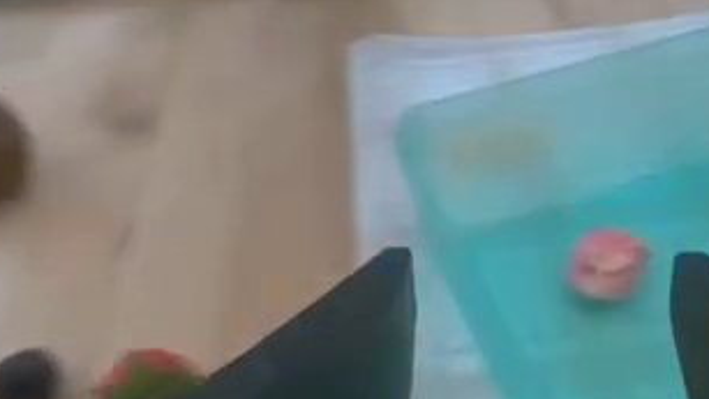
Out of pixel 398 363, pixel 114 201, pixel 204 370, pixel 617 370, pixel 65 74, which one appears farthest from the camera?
pixel 65 74

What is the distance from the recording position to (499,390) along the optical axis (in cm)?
27.1

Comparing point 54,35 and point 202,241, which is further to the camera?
point 54,35

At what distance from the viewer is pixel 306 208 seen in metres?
0.364

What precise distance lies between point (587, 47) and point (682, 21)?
0.224 feet

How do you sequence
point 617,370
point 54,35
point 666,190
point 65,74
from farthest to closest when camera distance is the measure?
1. point 54,35
2. point 65,74
3. point 666,190
4. point 617,370

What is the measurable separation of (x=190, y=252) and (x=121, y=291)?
0.107 feet

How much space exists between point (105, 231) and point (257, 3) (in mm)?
218

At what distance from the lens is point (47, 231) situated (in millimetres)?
381

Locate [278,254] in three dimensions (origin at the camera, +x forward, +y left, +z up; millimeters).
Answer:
(345, 32, -24)

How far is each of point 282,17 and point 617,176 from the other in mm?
264

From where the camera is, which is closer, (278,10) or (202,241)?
(202,241)

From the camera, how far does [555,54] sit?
42.2 cm

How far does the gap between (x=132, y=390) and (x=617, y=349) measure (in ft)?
0.567

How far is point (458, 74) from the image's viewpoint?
1.369 ft

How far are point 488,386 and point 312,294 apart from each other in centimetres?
8.8

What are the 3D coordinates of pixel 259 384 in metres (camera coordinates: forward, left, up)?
(0.069, 0.008, -0.016)

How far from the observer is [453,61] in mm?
428

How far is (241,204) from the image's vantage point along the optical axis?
1.229 feet

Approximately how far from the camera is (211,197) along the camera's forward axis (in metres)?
0.381

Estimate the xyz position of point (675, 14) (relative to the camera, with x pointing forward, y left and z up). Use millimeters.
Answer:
(441, -202, 117)

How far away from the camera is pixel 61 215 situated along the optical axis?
38.9 centimetres

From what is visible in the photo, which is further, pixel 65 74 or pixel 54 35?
pixel 54 35
